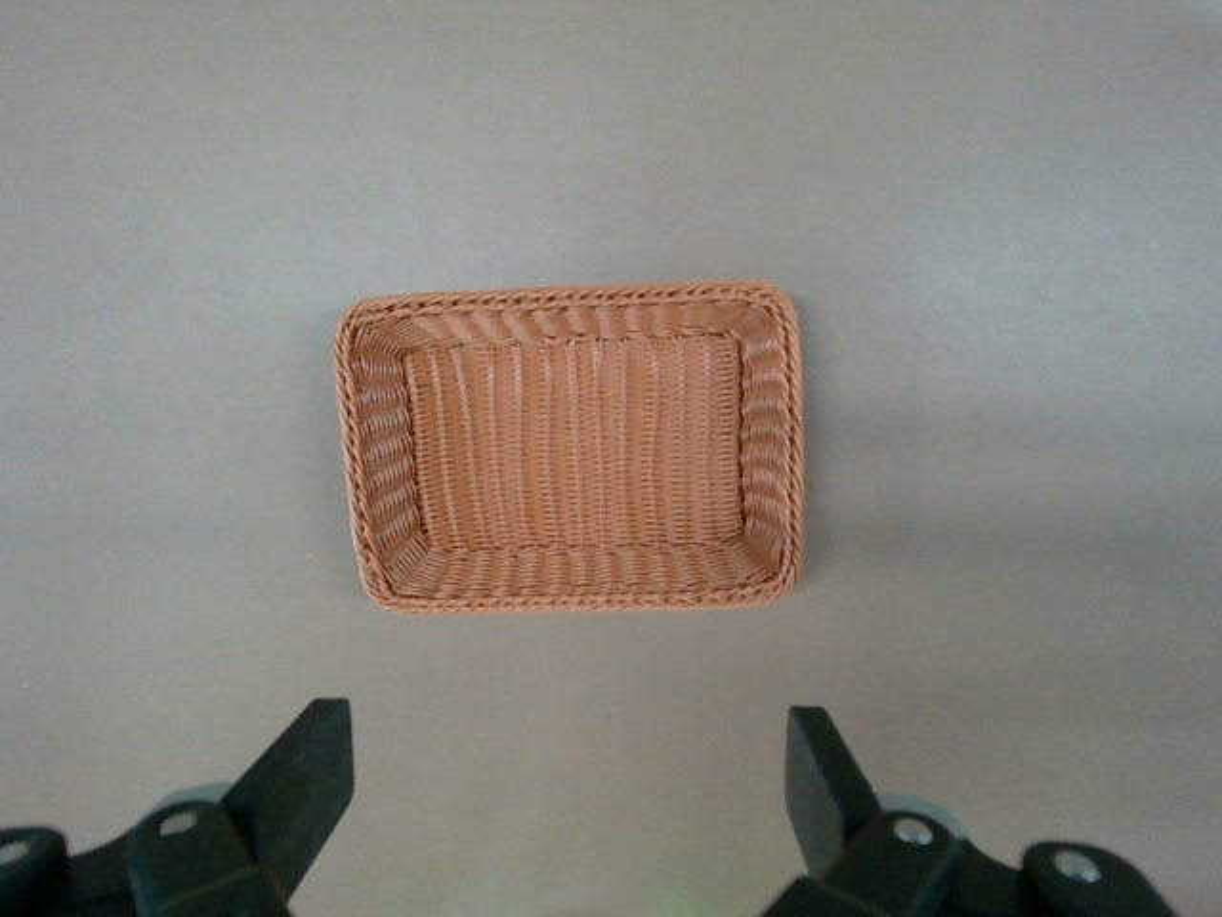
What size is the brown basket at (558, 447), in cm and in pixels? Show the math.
True span ≈ 34.5 cm
Edges: (345, 457), (801, 442)
Span in the image = sqrt((801 - 345)^2 + (457 - 442)^2) = 456 px
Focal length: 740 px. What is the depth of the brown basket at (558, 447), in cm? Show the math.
Distance from the camera = focal length * true span / span in the image = 740 * 34.5 / 456 = 56.0 cm
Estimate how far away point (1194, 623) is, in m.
0.629
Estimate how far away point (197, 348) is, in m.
0.614
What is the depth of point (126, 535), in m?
0.642
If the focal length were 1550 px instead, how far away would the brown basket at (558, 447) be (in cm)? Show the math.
Distance from the camera = focal length * true span / span in the image = 1550 * 34.5 / 456 = 117.3 cm
